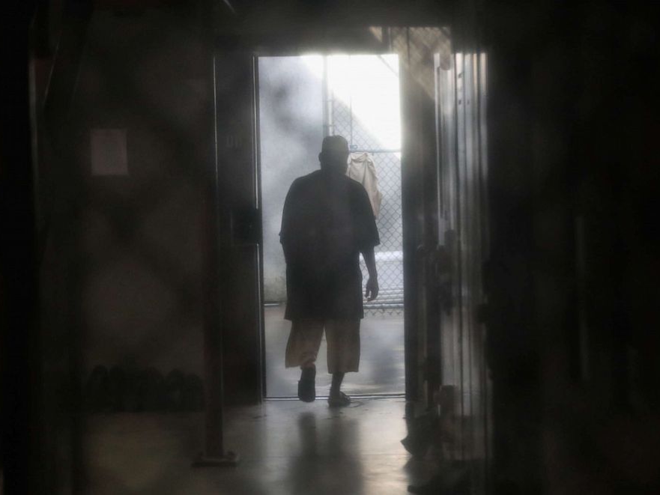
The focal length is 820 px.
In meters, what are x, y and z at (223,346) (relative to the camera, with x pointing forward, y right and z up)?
(3.51, -0.46, -0.42)

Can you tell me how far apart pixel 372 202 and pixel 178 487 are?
4.42 m

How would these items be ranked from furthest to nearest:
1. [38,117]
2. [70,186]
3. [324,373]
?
[324,373], [70,186], [38,117]

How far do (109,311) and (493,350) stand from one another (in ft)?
7.62

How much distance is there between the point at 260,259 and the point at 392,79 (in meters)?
2.17

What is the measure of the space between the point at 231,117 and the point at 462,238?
1819 mm

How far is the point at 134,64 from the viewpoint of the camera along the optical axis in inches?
134

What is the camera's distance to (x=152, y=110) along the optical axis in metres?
3.40

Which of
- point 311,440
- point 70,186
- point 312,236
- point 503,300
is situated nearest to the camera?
point 70,186

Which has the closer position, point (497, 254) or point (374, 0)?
point (497, 254)

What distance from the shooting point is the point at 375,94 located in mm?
5583

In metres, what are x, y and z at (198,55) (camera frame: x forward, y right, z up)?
(3.40, -0.54, 0.80)

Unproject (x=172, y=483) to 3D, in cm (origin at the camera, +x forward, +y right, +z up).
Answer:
(243, -47, -70)

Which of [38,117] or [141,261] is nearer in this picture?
[38,117]

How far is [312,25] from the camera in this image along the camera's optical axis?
3.45 meters

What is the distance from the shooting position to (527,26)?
1467 mm

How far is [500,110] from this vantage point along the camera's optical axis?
1427 mm

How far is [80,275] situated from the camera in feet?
11.2

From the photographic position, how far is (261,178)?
3.66m

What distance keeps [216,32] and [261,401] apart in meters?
1.62

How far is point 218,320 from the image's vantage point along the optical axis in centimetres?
261

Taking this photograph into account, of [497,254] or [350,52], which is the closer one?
[497,254]

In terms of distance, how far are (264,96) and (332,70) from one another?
69 centimetres
